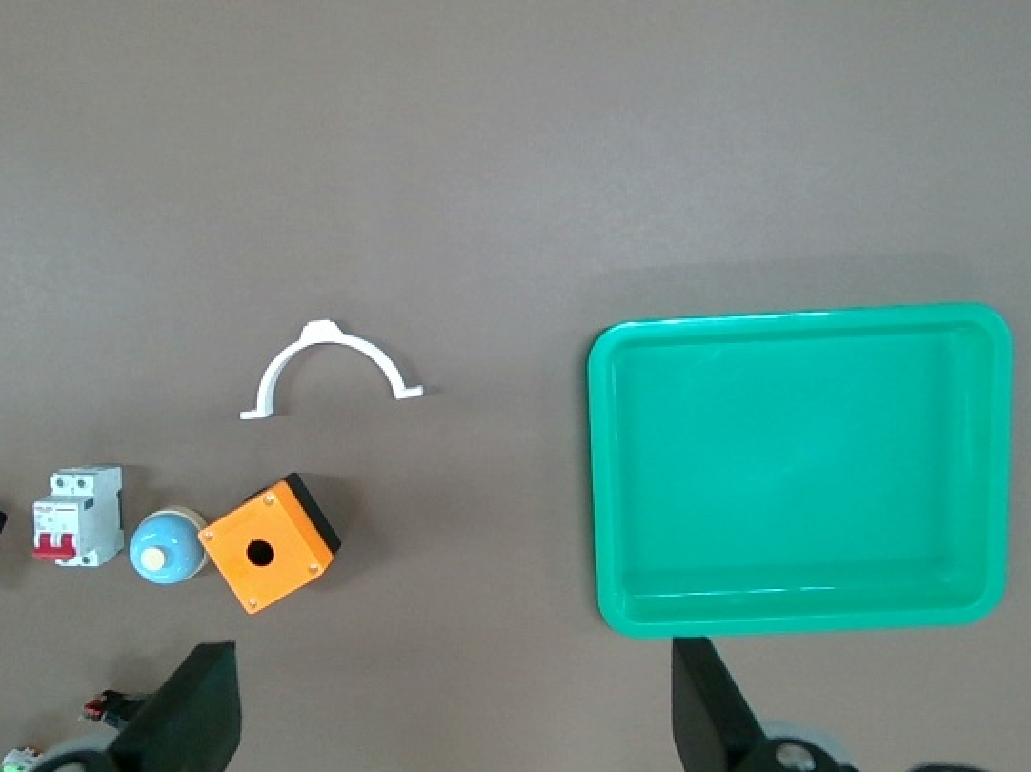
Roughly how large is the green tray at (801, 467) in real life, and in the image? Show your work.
Actual size: about 33.5 cm
Opposite edges: (592, 479), (1007, 462)
Apparent size = sqrt((1007 - 592)^2 + (479 - 462)^2) = 415 px
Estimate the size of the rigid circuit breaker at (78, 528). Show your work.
Actual size: about 7.7 cm
Opposite edges: (78, 467), (78, 565)
Apparent size = 565 - 467 = 98 px
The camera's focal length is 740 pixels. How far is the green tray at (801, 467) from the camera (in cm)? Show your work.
Depth = focal length * actual size / apparent size = 740 * 33.5 / 415 = 59.7 cm
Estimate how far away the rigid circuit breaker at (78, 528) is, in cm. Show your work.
Depth = focal length * actual size / apparent size = 740 * 7.7 / 98 = 58.1 cm
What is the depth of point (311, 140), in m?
0.594
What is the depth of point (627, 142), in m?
0.587
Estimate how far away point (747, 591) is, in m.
0.627
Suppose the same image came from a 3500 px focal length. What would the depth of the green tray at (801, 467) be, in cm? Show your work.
Depth = focal length * actual size / apparent size = 3500 * 33.5 / 415 = 282.5 cm
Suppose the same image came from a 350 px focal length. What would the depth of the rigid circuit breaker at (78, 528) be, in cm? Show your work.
Depth = focal length * actual size / apparent size = 350 * 7.7 / 98 = 27.5 cm
